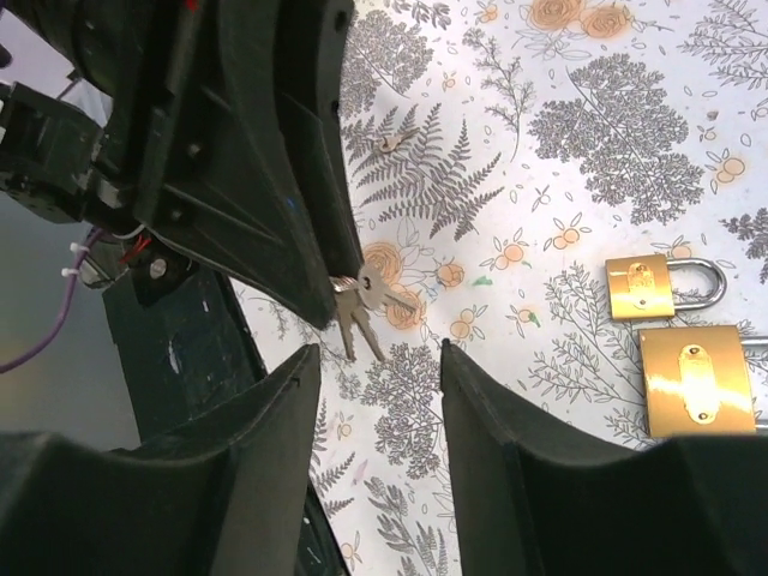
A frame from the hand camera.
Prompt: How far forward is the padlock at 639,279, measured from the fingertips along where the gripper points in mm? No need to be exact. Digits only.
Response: 93

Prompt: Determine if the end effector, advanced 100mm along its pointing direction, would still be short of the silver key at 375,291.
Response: No

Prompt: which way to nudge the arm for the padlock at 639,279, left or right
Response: right

